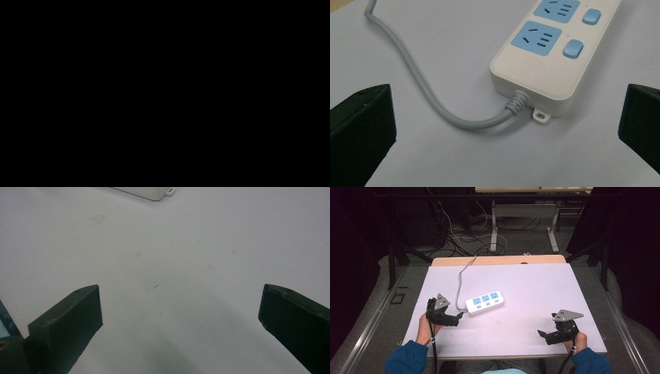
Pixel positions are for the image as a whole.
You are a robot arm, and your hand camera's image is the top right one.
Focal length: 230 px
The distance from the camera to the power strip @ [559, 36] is 0.198 m.
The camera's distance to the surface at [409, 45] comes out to 0.260 m.
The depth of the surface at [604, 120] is 0.181 m.
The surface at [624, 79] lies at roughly 0.196 m from the camera.
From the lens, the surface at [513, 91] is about 0.189 m away.
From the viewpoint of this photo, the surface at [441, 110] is 0.202 m away.
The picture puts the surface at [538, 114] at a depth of 0.189 m.
